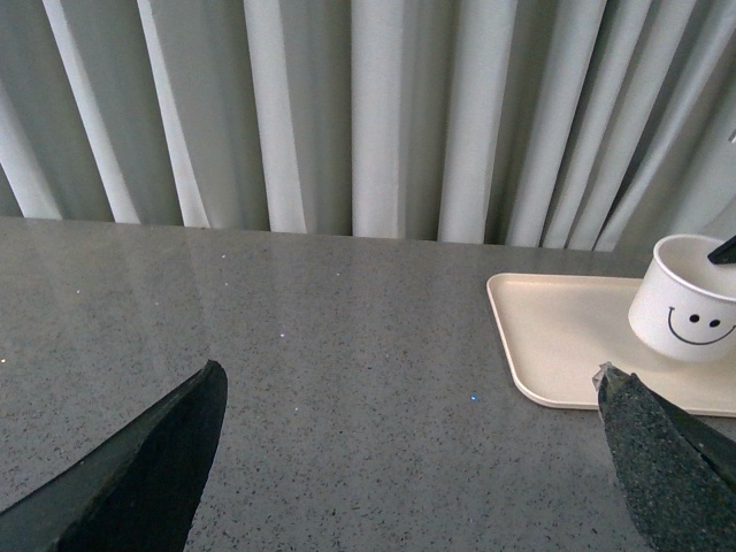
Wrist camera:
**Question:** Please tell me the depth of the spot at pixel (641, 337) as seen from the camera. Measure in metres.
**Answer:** 0.426 metres.

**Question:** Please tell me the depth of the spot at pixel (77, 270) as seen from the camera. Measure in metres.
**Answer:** 0.615 metres.

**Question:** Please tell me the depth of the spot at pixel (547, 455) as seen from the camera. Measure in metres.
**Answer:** 0.371 metres.

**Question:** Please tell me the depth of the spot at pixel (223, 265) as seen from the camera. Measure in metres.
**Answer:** 0.631 metres.

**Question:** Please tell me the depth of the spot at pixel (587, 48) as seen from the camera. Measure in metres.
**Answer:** 0.524 metres.

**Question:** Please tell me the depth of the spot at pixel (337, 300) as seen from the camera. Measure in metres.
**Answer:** 0.559 metres.

